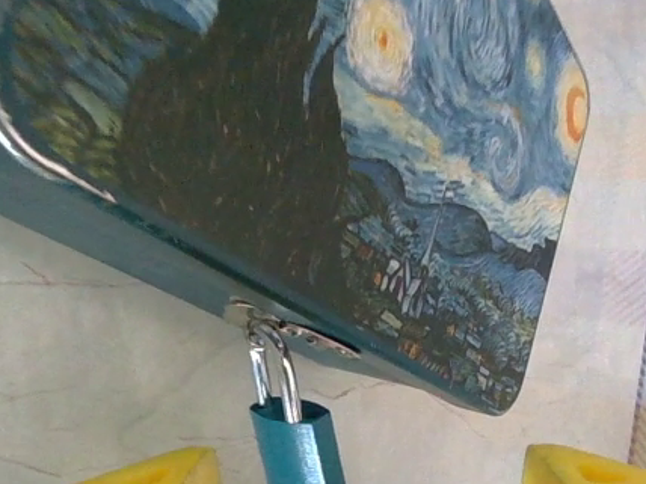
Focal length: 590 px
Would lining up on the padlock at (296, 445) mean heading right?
No.
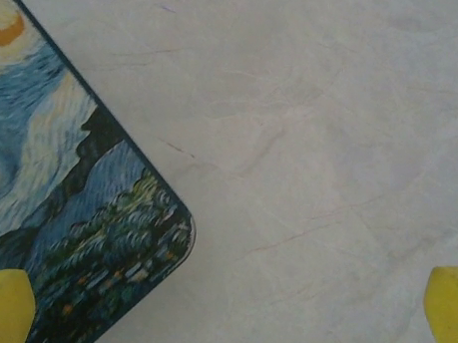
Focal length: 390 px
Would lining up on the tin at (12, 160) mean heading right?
No.
